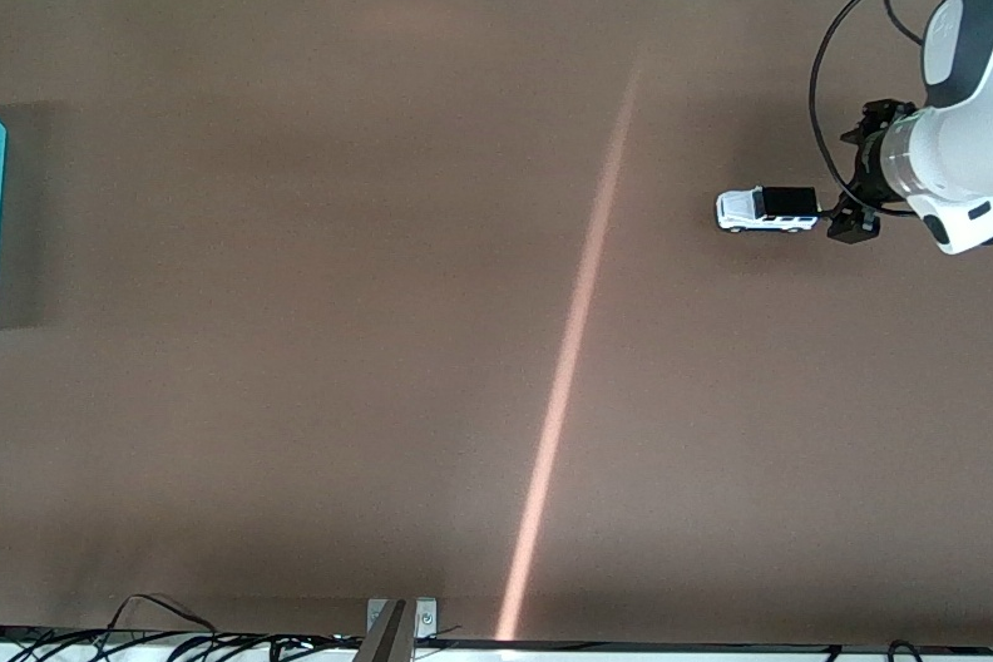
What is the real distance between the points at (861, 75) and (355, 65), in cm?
73.5
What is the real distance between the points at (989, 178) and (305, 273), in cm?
76.0
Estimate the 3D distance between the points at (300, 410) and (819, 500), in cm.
64.8
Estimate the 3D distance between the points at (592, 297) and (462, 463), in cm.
27.6
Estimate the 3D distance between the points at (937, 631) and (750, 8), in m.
0.856
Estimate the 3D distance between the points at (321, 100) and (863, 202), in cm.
70.7
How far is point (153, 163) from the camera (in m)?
1.141
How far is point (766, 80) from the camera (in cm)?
118.3
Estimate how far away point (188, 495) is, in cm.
100.0
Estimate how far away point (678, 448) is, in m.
1.021
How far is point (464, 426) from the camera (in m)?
1.029
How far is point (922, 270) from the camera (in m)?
1.097
